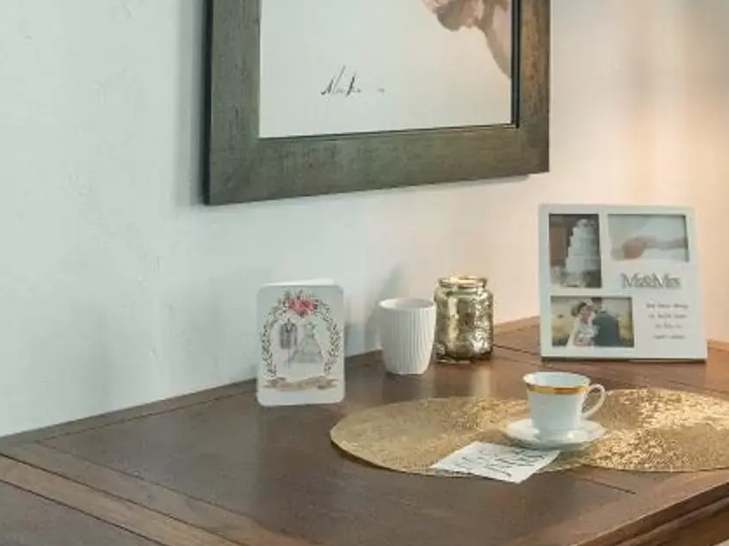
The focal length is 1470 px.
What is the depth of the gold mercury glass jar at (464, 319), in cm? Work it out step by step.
Edges: (463, 274), (464, 364)
Physical span ~ 14.6 cm
Apparent span = sqrt((464 - 463)**2 + (364 - 274)**2) = 90 px
Distance = focal length * physical span / apparent span = 1470 * 14.6 / 90 = 238.5 cm
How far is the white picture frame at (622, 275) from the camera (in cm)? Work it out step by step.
Edges: (539, 288), (701, 288)
Physical span ~ 26.5 cm
Apparent span = 701 - 539 = 162 px
Distance = focal length * physical span / apparent span = 1470 * 26.5 / 162 = 240.5 cm
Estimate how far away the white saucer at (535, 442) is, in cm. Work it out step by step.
Edges: (500, 429), (603, 435)
Physical span ~ 13.5 cm
Apparent span = sqrt((603 - 500)**2 + (435 - 429)**2) = 103 px
Distance = focal length * physical span / apparent span = 1470 * 13.5 / 103 = 192.7 cm
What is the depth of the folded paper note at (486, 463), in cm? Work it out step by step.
Edges: (430, 470), (557, 457)
Physical span ~ 16.0 cm
Apparent span = sqrt((557 - 430)**2 + (470 - 457)**2) = 128 px
Distance = focal length * physical span / apparent span = 1470 * 16.0 / 128 = 183.8 cm
